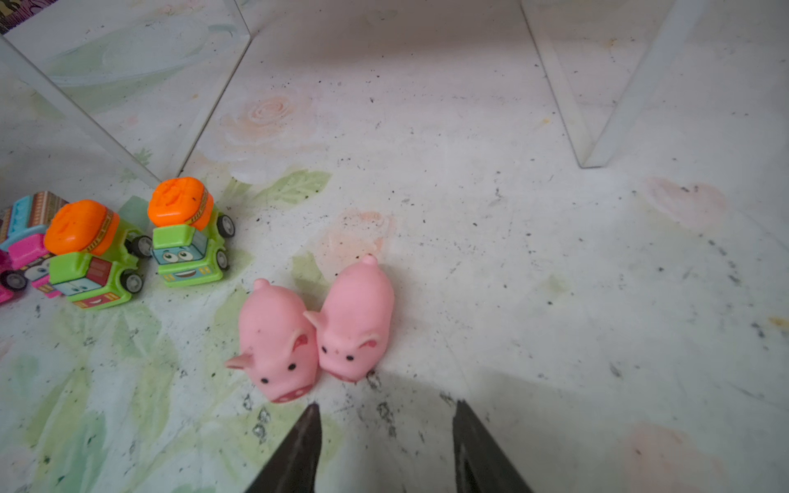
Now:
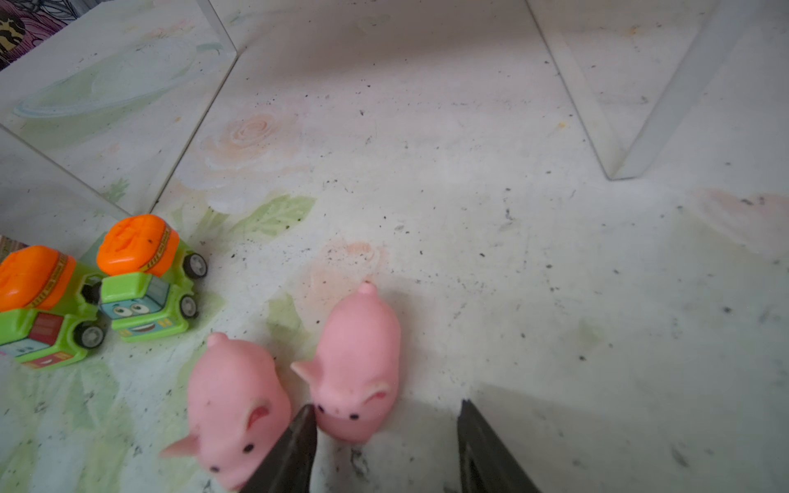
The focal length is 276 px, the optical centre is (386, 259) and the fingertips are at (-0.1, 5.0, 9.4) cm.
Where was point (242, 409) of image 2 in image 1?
[288, 336]
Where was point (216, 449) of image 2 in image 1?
[267, 365]
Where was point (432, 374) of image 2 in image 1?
[432, 314]
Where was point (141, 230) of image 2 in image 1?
[185, 189]
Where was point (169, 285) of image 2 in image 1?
[207, 239]
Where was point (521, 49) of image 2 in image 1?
[515, 52]
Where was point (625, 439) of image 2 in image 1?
[577, 359]
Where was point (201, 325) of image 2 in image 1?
[232, 276]
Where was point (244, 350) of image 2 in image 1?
[284, 293]
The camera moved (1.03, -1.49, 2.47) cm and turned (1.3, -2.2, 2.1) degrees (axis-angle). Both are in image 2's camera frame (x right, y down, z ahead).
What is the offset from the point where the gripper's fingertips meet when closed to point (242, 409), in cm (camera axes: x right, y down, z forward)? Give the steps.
In image 1: (288, 336)
Lens distortion: small
With the camera's turn undone = (288, 336) rotated by (-1.3, 2.2, -2.1) degrees = (302, 345)
Parallax in y = 345 - 409 = -64 px
Pixels from centre = 345 - 259 = 86 px
Depth = (focal length · move down - pixels from centre · move ahead) / parallax = (276 · (-1.49) - 86 · 2.47) / (-64) = (-411.24 - 212.42) / (-64) = -623.66 / (-64) = 9.7 cm
Right of the camera ≈ -5.1 cm
Down from the camera ≈ 4.9 cm
Offset = (right, down, depth) - fingertips = (-5.1, 4.9, 9.7) - (-0.1, 5.0, 9.4) = (-5.0, -0.1, 0.3) cm
Would the fingertips close on that exact spot? maybe
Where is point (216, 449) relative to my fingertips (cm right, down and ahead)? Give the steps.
In image 1: (267, 365)
Lens distortion: small
With the camera's turn undone = (267, 365) rotated by (-1.3, 2.2, -2.1) degrees = (282, 375)
Parallax in y = 375 - 449 = -74 px
Pixels from centre = 375 - 259 = 116 px
Depth = (focal length · move down - pixels from centre · move ahead) / parallax = (276 · (-1.49) - 116 · 2.47) / (-74) = (-411.24 - 286.52) / (-74) = -697.76 / (-74) = 9.4 cm
Right of the camera ≈ -5.8 cm
Down from the camera ≈ 6.0 cm
Offset = (right, down, depth) - fingertips = (-5.8, 6.0, 9.4) - (-0.1, 5.0, 9.4) = (-5.7, 1.0, 0.0) cm
Would the fingertips close on that exact spot? no
